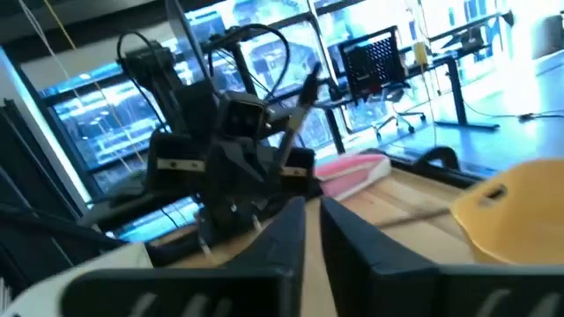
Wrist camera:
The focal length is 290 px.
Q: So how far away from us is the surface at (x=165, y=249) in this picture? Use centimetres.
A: 55.7 cm.
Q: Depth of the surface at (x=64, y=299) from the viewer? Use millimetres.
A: 36 mm.
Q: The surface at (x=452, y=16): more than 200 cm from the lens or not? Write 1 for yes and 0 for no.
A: 1
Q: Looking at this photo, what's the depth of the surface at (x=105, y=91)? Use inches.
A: 113.9 in.
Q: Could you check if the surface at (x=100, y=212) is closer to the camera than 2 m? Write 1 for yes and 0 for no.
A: 1
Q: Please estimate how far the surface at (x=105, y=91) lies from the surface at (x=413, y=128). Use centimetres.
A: 349.8 cm.
